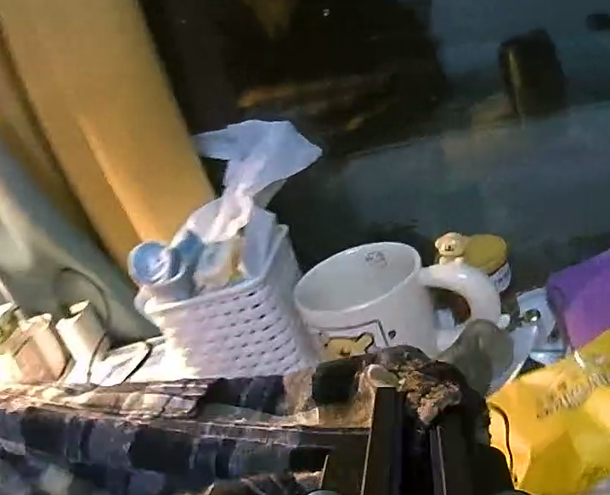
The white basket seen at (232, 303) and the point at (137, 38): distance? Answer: 20.3cm
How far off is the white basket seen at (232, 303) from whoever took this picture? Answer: 35.2cm
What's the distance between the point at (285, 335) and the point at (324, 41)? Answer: 26.6cm
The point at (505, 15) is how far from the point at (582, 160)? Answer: 17.7cm
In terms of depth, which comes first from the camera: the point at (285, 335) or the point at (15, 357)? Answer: The point at (285, 335)
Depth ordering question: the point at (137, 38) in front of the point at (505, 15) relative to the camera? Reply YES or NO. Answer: YES
